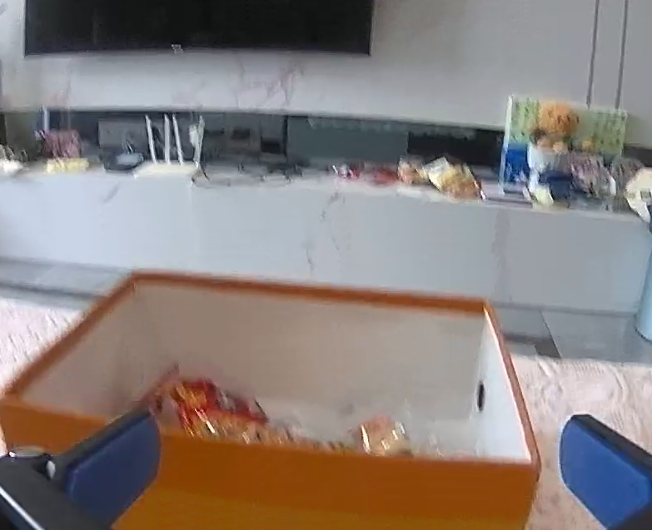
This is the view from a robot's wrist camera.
Compute the depth of pixel <122, 120> in camera coordinates. Report lengths in feet. Roughly is fine.
Answer: Approx. 7 feet
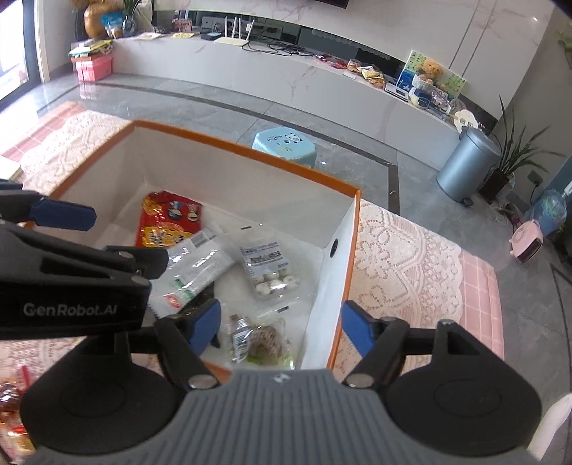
Compute the depth of pixel <240, 234> in camera coordinates. Report lengths in feet. Roughly is fine.
Answer: Approx. 1 foot
